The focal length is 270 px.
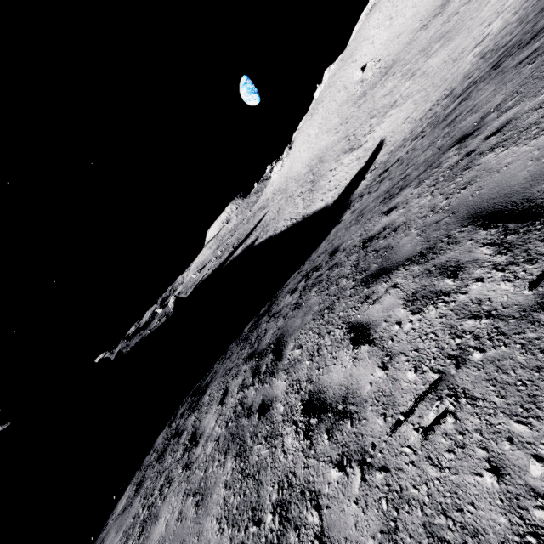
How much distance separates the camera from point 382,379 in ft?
8.43

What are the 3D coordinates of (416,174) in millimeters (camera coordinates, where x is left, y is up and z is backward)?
(-3742, 2513, -7023)

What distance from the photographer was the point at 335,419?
108 inches

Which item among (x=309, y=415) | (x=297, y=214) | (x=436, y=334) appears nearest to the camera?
(x=436, y=334)

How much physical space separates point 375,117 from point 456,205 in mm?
40143

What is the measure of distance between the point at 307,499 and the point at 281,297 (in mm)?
8254

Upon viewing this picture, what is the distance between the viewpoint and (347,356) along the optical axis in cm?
330

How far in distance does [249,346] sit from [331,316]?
4.37 m

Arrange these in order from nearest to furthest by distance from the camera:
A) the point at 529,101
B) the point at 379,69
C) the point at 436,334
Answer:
the point at 436,334, the point at 529,101, the point at 379,69

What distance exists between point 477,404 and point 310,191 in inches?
1808

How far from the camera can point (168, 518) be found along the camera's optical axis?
4.08 m

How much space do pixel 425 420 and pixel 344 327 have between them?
188 centimetres

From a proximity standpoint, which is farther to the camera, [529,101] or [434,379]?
[529,101]

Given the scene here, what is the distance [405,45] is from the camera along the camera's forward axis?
149 ft

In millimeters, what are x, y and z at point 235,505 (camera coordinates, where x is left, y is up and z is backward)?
(421, -2657, -3098)

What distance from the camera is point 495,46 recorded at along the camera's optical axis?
12867 millimetres

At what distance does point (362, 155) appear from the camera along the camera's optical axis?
33656 mm

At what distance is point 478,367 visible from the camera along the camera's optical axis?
74.9 inches

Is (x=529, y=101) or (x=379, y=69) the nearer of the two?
(x=529, y=101)

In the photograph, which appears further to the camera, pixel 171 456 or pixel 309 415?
pixel 171 456

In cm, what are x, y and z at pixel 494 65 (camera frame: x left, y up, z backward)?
(-794, 740, -972)

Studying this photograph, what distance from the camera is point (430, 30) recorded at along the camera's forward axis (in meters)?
35.9

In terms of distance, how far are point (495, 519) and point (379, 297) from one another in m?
2.43
